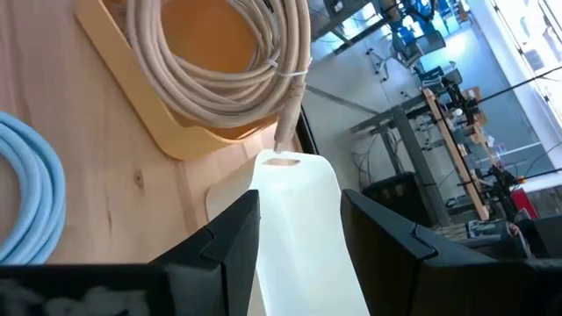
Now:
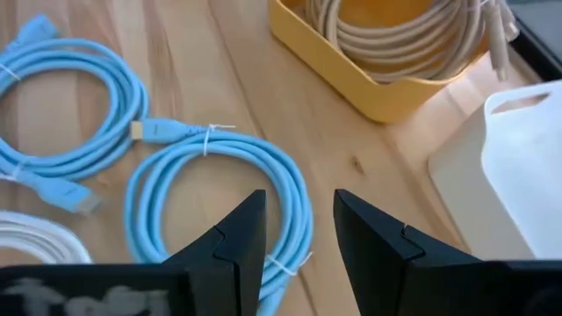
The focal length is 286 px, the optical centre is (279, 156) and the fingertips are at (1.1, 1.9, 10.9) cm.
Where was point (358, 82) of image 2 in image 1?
[160, 115]
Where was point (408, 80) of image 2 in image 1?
[203, 130]
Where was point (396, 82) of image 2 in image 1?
[193, 128]
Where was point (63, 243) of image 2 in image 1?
out of view
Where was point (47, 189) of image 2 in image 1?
out of view
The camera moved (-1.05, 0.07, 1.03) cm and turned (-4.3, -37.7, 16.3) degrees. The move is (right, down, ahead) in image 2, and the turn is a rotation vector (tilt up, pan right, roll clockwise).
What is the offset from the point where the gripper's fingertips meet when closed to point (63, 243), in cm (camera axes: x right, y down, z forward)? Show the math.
Match in image 1: out of view, so can't triangulate
Depth ~ 17.7 cm
Right of the camera ~ -13.6 cm
Down from the camera ~ 5.5 cm
Offset = (right, down, depth) - fingertips = (-13.6, 5.5, 17.7) - (1.1, 1.9, 10.9) = (-14.7, 3.6, 6.8) cm
Is that point where the fingertips would close? no
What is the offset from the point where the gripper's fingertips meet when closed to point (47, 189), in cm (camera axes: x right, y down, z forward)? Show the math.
Match in image 1: out of view, so can't triangulate
Depth ~ 19.3 cm
Right of the camera ~ -15.9 cm
Down from the camera ~ 2.3 cm
Offset = (right, down, depth) - fingertips = (-15.9, 2.3, 19.3) - (1.1, 1.9, 10.9) = (-17.0, 0.4, 8.4) cm
Is that point where the fingertips would close? no
